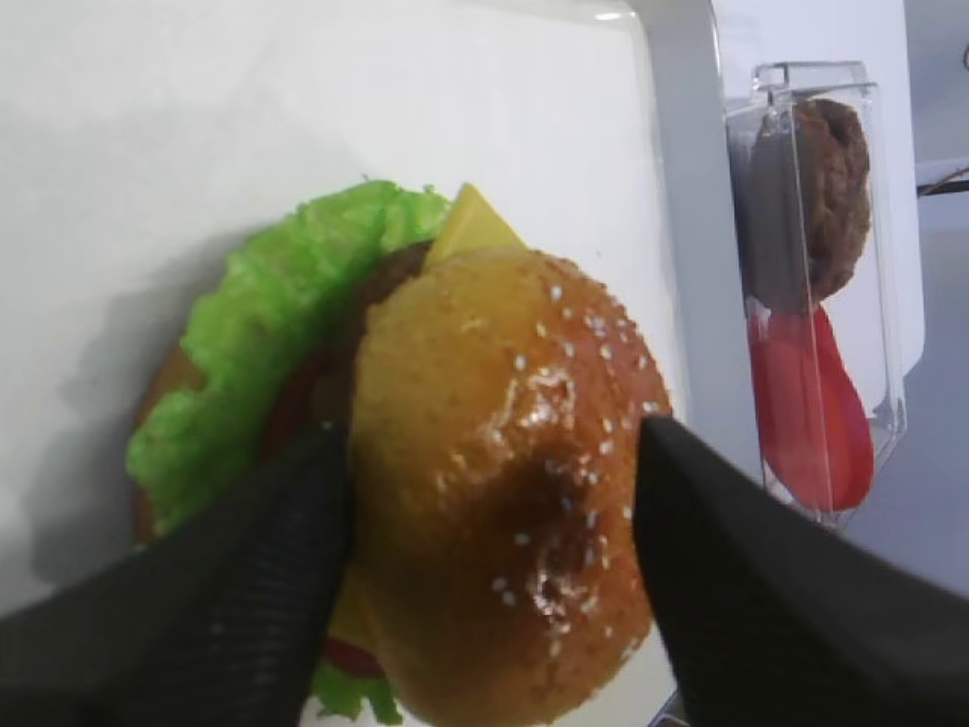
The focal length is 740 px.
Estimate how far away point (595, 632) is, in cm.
11.6
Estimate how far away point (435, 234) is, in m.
0.153
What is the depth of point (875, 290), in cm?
40.0
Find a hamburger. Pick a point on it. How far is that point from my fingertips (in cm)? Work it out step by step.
Where the fingertips would meet: pixel (493, 499), depth ~ 12.1 cm
Hamburger: pixel (489, 377), depth ~ 11.2 cm
Ahead = object depth - fingertip depth = 11.2 - 12.1 = -0.9 cm
Right of the fingertips ~ -0.1 cm
Down from the fingertips ~ -2.0 cm
Total distance = sqrt(ahead**2 + right**2 + down**2) = sqrt((-0.9)**2 + (-0.1)**2 + (-2.0)**2) = 2.2 cm
